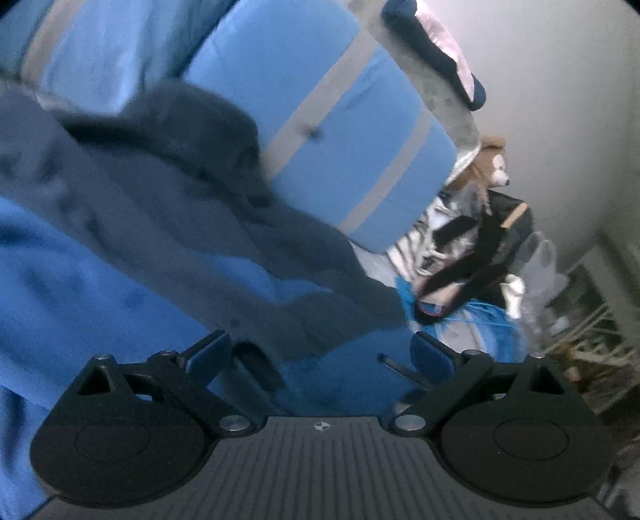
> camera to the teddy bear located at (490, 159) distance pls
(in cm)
about 89.3 centimeters
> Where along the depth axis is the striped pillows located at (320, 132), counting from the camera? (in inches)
about 16.9 inches
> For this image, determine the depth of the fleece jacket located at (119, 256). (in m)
about 0.183 meters
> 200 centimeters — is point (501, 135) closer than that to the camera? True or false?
true
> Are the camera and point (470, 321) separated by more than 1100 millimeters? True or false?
false
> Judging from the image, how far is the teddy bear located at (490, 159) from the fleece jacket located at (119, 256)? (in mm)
about 1096 millimeters
